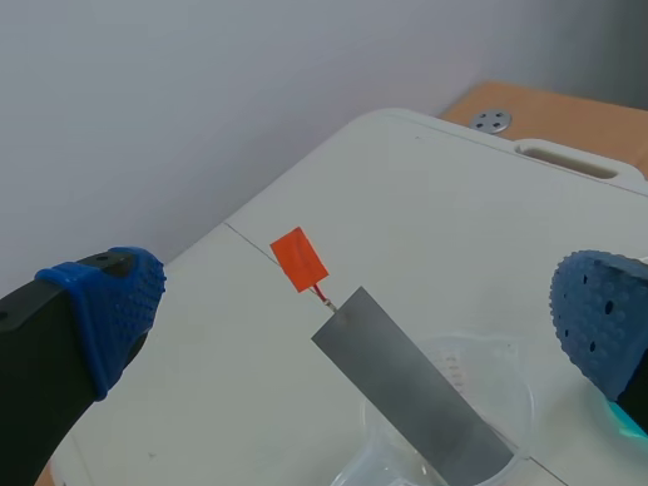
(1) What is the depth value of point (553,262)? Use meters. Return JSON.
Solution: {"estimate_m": 0.42}
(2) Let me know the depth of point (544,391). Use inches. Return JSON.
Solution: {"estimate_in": 13}
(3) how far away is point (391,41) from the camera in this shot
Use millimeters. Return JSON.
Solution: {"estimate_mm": 855}
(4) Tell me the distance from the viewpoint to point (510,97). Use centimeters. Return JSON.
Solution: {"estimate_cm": 106}
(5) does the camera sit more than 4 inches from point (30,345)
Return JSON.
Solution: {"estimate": false}
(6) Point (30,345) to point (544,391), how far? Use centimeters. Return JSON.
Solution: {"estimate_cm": 34}
